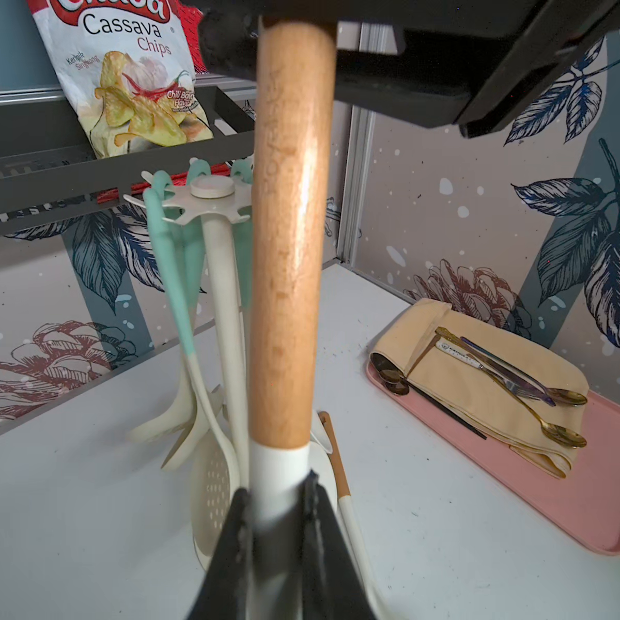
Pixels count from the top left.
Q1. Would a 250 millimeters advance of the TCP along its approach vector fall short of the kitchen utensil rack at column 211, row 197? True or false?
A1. False.

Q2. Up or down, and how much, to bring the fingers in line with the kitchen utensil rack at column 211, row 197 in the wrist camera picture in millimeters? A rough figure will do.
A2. Move 48 millimeters up.

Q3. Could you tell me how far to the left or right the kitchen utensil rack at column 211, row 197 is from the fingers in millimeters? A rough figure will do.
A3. 37 millimeters left, more or less.

